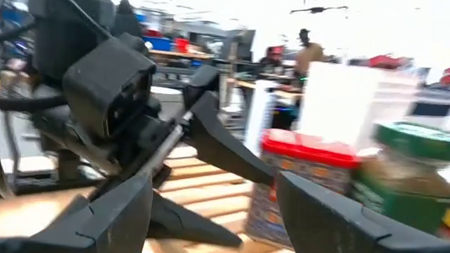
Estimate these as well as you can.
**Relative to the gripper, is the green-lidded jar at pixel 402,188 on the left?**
No.

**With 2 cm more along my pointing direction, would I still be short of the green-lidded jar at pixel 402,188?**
Yes.

